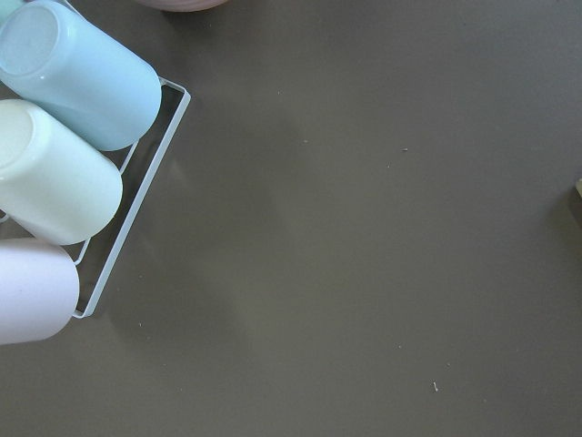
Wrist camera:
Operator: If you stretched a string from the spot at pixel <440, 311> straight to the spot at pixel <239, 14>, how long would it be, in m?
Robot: 0.328 m.
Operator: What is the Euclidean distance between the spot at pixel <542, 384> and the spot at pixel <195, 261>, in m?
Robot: 0.317 m.
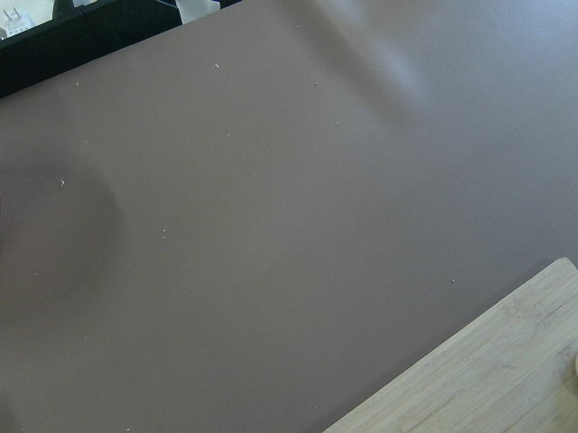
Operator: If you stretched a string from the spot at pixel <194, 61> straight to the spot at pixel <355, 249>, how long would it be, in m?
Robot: 0.291 m.
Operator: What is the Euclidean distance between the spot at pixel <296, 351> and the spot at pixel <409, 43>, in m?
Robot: 0.393 m.
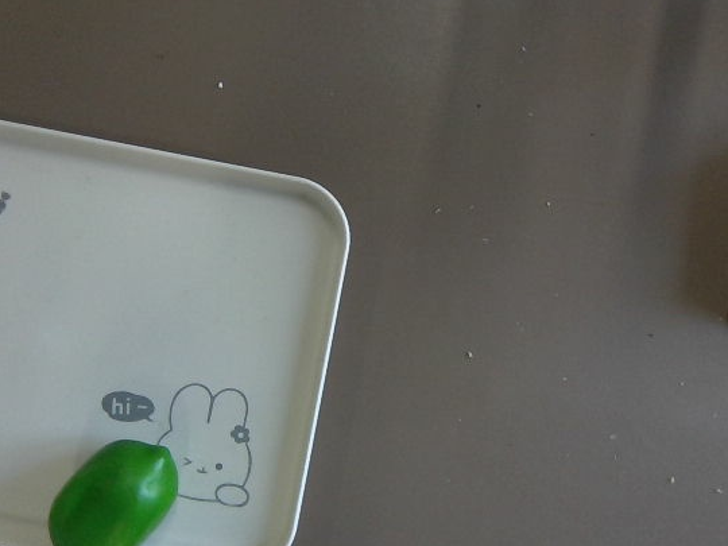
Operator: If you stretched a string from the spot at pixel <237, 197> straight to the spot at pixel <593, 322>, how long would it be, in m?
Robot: 0.217 m.
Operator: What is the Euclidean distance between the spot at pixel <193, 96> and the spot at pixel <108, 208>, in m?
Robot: 0.079 m.
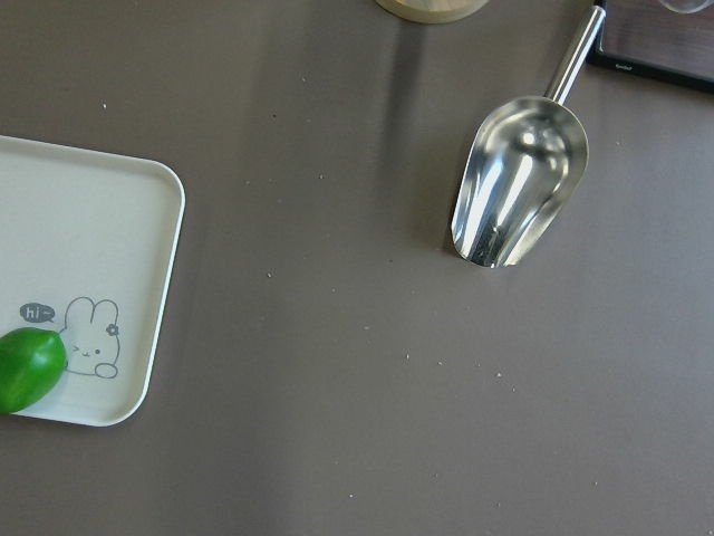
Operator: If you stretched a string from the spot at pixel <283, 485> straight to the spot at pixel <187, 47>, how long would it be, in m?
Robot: 0.395 m.
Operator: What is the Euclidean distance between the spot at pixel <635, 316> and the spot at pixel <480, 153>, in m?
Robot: 0.204 m.
